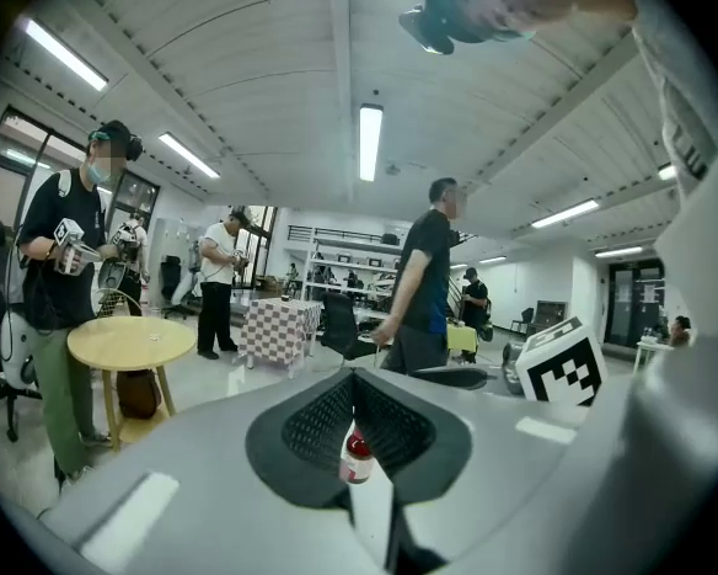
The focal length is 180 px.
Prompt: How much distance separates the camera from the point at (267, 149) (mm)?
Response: Looks like 2265 millimetres.

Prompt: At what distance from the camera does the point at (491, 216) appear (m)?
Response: It's roughly 3.355 metres from the lens.

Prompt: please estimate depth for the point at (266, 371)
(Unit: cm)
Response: I'd say 190.1 centimetres.

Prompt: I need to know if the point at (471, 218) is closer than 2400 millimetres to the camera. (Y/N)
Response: N.

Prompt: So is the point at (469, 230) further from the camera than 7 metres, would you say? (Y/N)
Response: N.

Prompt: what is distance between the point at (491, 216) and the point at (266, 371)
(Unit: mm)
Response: It's about 4825 millimetres.

